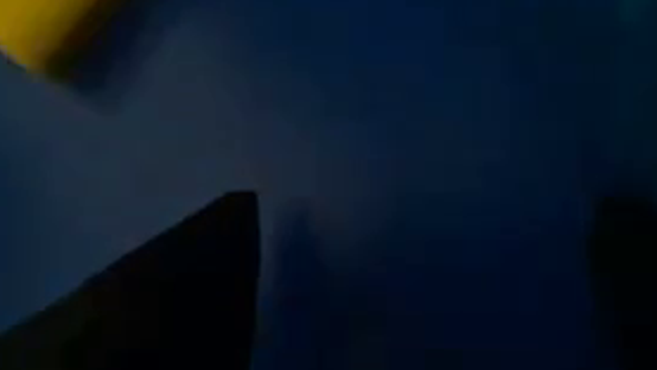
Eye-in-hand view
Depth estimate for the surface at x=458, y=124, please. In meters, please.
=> 0.120 m.
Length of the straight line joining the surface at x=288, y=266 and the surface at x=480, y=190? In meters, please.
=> 0.032 m.
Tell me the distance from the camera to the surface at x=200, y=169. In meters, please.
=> 0.127 m.
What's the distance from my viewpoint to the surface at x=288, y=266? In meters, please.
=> 0.123 m.
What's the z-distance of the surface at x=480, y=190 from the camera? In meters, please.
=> 0.118 m.
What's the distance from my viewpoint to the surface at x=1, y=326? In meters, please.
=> 0.127 m.
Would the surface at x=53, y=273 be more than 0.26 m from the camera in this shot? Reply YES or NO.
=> NO.
